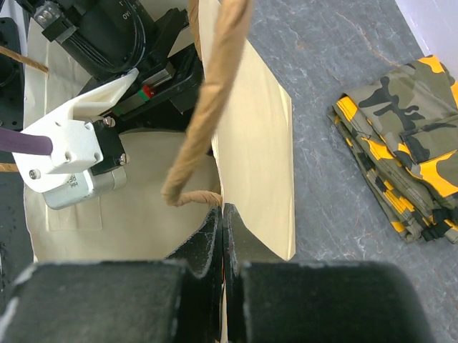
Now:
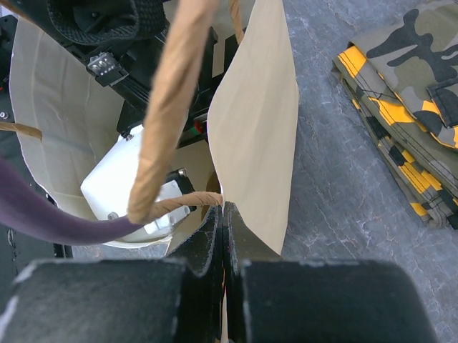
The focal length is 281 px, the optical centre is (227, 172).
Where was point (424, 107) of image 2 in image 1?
[399, 148]
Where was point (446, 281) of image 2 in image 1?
[419, 284]
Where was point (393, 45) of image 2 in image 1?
[376, 100]
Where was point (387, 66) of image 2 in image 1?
[373, 115]
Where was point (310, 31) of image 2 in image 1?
[308, 80]
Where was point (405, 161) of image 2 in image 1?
[386, 189]
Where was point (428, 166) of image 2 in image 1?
[405, 192]
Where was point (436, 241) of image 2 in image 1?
[410, 252]
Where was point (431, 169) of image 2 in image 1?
[408, 195]
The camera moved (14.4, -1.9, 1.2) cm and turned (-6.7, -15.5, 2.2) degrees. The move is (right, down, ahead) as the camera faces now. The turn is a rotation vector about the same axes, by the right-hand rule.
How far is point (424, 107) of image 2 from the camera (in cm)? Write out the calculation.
Match in image 1: (399, 148)
Lens distortion: small
Corrected for the turn = (399, 148) rotated by (6.7, 15.5, -2.2) degrees = (532, 94)
Shift in x = 532 - 424 = 108 px
Pixels from centre = 532 - 227 = 305 px
Depth = (focal length · move right - pixels from centre · move ahead) / shift = (281 · 14.4 - 305 · 1.2) / 108 = (4046.4 - 366) / 108 = 3680.4 / 108 = 34.1 cm
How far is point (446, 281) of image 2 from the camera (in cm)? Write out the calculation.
Match in image 1: (419, 284)
Lens distortion: small
Corrected for the turn = (419, 284) rotated by (6.7, 15.5, -2.2) degrees = (552, 261)
Shift in x = 552 - 446 = 106 px
Pixels from centre = 552 - 227 = 325 px
Depth = (focal length · move right - pixels from centre · move ahead) / shift = (281 · 14.4 - 325 · 1.2) / 106 = (4046.4 - 390) / 106 = 3656.4 / 106 = 34.5 cm
